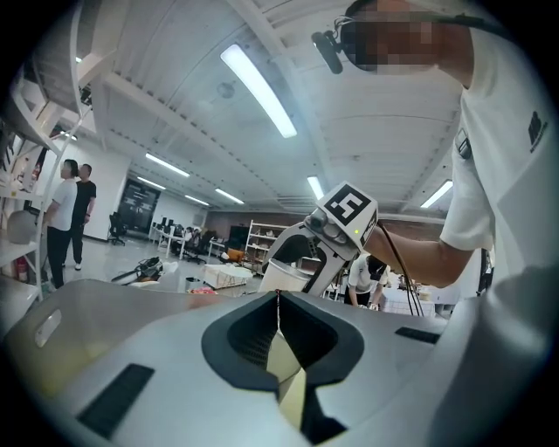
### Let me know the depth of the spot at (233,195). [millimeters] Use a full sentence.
The spot at (233,195) sits 4565 mm from the camera.

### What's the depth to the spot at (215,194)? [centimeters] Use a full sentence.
Looking through the camera, the spot at (215,194) is about 496.1 cm away.

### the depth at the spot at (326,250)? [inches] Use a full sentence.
The distance from the camera to the spot at (326,250) is 7.9 in.

